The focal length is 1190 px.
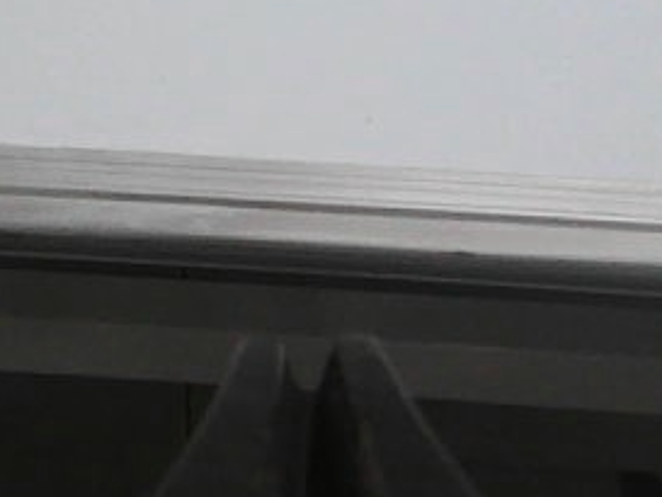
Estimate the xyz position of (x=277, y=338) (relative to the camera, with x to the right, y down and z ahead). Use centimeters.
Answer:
(-1.1, 1.7, 23.9)

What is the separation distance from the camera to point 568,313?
23.9cm

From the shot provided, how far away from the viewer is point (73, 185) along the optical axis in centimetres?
24.5

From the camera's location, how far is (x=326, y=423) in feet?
0.331

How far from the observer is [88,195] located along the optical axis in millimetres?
244

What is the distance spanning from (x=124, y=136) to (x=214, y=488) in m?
0.169

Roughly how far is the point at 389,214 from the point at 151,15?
6.6 centimetres

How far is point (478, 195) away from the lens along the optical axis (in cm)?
24.2

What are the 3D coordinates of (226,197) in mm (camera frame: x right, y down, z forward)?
(-21, -10, 244)

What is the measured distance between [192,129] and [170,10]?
2.7cm

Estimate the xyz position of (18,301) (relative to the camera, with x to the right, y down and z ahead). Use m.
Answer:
(-0.063, 0.011, 0.243)

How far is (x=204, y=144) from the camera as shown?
246 millimetres

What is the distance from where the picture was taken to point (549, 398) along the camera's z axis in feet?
0.809

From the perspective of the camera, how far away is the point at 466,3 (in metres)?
0.248

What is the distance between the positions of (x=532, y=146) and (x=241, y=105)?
0.198 ft

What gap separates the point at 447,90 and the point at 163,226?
0.064m

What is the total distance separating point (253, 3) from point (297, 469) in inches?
6.50

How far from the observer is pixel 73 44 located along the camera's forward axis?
0.250 meters
